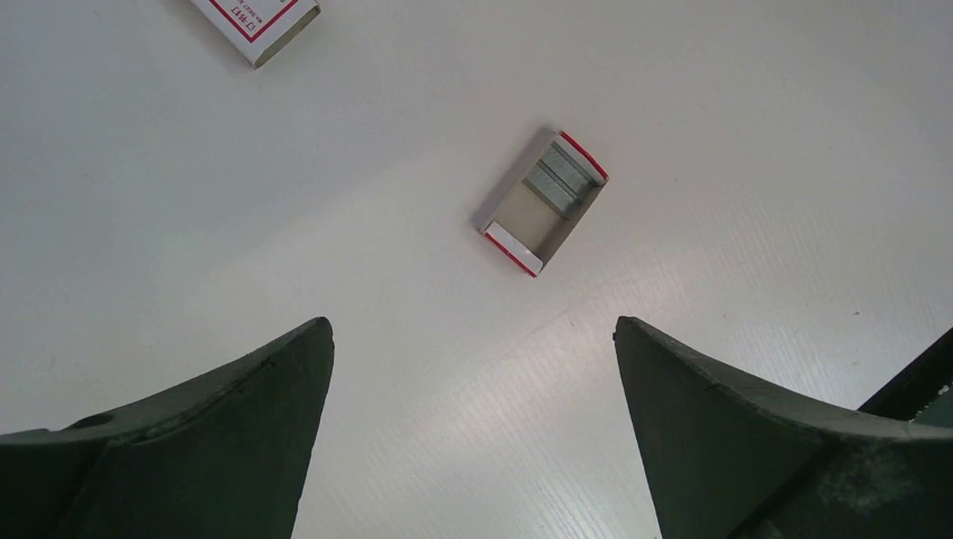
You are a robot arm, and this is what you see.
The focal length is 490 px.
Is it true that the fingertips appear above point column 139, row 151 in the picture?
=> no
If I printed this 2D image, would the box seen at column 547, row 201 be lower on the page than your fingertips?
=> no
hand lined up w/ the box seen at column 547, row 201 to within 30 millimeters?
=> no
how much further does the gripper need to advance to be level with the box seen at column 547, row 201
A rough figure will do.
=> 111 millimeters
